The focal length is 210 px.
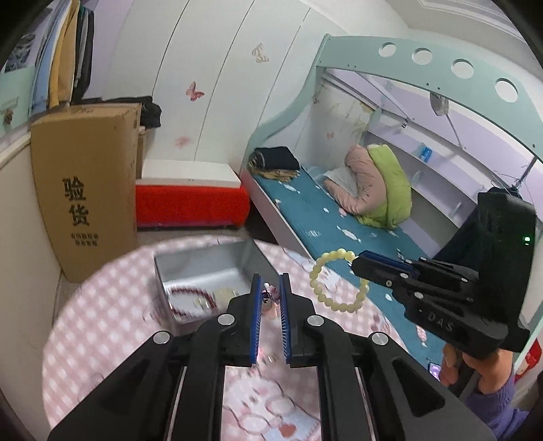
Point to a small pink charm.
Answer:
(270, 296)

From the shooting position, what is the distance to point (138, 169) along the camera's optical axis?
0.972 metres

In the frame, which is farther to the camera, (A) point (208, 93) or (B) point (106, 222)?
(A) point (208, 93)

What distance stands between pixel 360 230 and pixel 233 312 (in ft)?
4.500

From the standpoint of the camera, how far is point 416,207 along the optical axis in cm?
151.8

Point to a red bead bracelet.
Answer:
(190,300)

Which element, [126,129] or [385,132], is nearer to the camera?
[126,129]

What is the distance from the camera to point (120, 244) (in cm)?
76.5

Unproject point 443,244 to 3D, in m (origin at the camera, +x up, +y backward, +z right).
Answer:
(-0.141, -1.294, 1.398)

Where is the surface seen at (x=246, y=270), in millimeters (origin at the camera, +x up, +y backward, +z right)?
(-70, -331, -42)

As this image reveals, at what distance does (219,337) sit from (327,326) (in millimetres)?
41

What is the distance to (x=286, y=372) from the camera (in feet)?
0.728

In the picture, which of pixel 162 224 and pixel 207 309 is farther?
pixel 162 224

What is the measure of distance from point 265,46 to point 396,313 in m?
1.751

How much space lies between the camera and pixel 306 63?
1220 millimetres

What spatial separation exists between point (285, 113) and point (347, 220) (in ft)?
3.026

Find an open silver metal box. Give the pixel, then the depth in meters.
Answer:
(204,265), 0.288 meters

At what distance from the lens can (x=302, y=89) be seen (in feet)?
4.439

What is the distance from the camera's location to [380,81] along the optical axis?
1494 mm

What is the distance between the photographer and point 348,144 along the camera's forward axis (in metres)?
1.913
